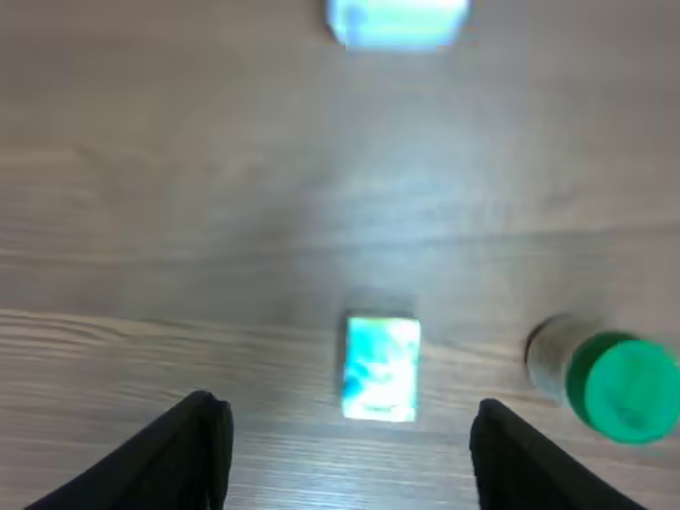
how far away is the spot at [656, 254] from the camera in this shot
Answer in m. Close to 0.361 m.
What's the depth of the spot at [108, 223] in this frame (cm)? Maybe 34.6 cm.
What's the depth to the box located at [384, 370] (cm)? Depth: 32.7 cm.
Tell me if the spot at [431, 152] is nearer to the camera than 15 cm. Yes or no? No
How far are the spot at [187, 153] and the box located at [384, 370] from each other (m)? 0.216 m or so.
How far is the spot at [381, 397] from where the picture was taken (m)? Around 0.329 m.
